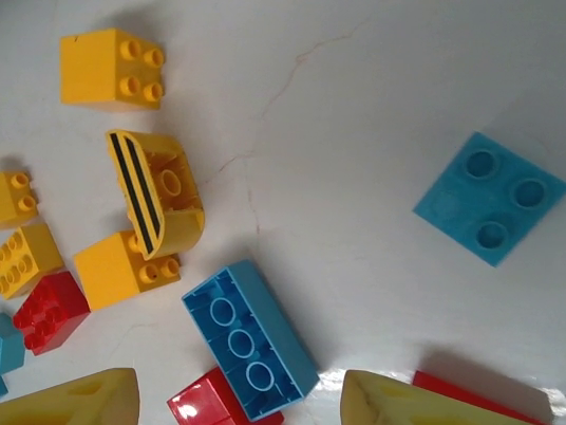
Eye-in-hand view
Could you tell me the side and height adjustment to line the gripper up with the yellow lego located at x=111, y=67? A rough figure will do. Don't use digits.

six centimetres left; six centimetres up

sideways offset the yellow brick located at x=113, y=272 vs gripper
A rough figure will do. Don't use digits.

six centimetres left

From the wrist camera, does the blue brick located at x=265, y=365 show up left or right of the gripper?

right

